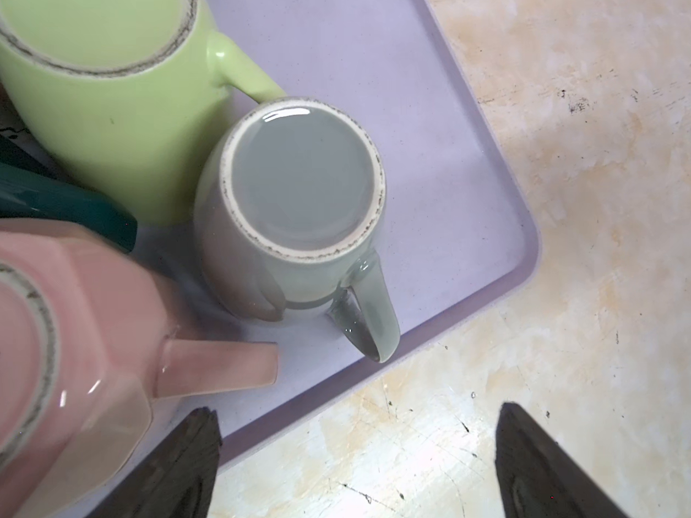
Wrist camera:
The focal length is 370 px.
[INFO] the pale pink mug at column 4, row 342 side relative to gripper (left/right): left
